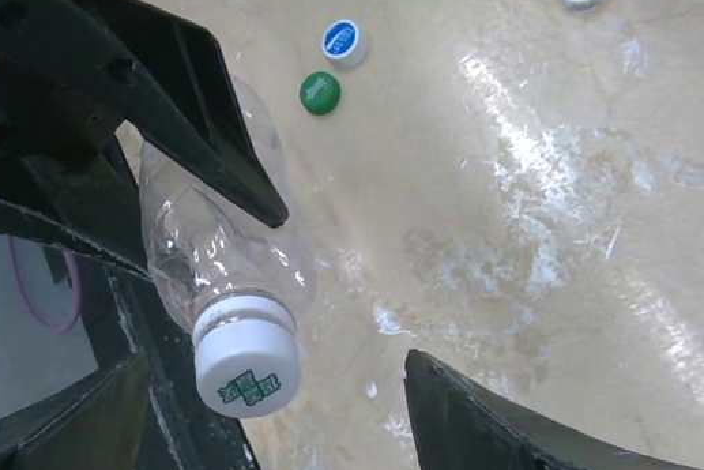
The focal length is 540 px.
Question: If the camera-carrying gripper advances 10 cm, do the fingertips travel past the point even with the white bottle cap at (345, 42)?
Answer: No

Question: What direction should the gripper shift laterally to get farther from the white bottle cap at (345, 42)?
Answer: left

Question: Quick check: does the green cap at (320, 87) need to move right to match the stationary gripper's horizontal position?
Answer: No

